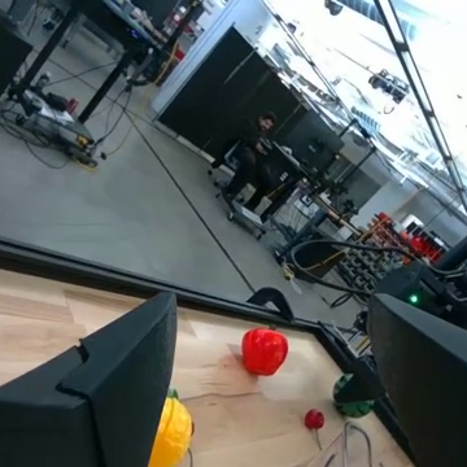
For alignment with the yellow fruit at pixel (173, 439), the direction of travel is left.
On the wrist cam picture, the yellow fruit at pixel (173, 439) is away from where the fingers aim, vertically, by 16.7 centimeters down.
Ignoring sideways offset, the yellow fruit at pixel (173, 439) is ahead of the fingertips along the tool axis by 12.1 centimeters.
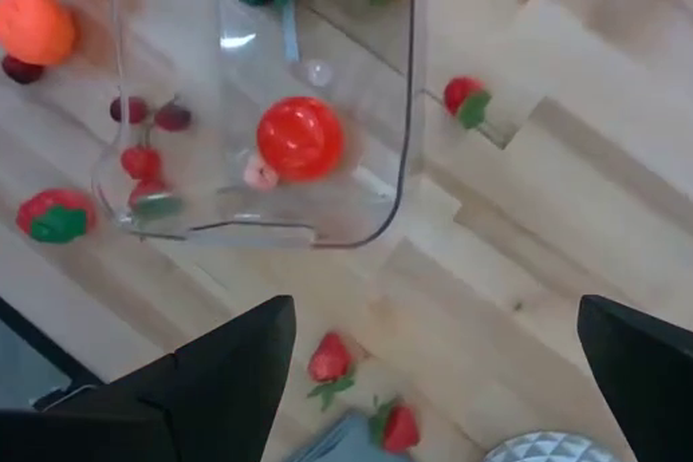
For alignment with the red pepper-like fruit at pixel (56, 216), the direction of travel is left.
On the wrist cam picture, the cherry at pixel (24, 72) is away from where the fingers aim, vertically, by 5.8 centimeters up.
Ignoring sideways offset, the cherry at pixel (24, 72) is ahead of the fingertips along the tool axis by 26.5 centimeters.
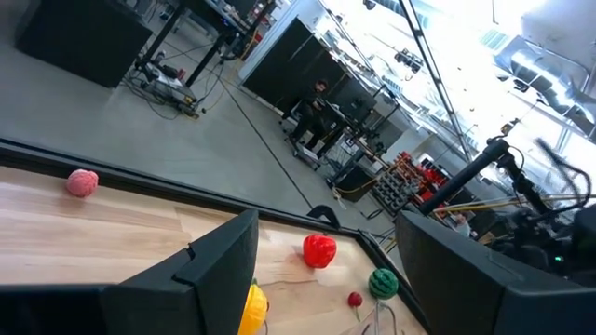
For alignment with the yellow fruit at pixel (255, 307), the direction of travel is left.
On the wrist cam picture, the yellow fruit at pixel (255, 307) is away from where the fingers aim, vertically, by 16.5 centimeters down.
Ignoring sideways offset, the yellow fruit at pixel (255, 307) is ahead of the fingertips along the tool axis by 12.8 centimeters.
